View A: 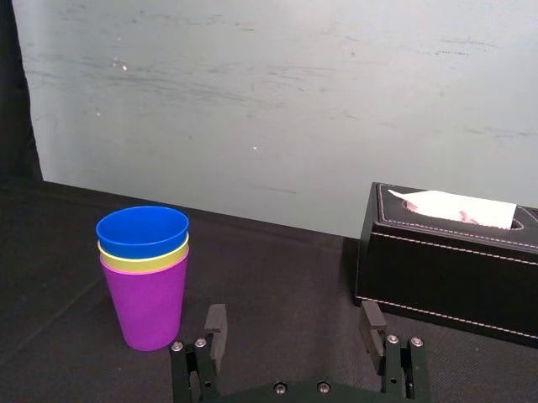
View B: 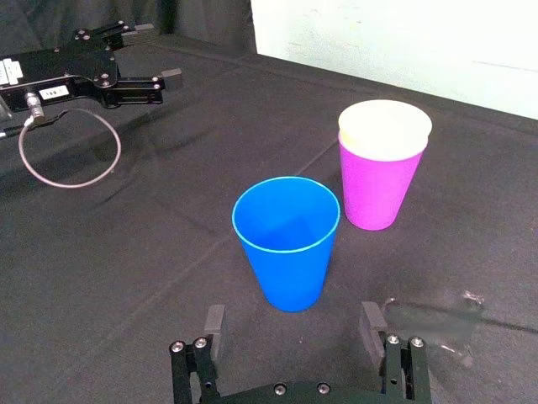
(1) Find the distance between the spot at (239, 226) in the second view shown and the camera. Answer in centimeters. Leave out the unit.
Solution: 20.0
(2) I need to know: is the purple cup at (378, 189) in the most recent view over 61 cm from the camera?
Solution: no
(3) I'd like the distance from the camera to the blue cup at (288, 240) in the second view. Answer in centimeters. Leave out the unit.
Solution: 25.3
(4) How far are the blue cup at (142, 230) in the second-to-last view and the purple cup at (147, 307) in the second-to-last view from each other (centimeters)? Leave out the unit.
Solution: 6.4
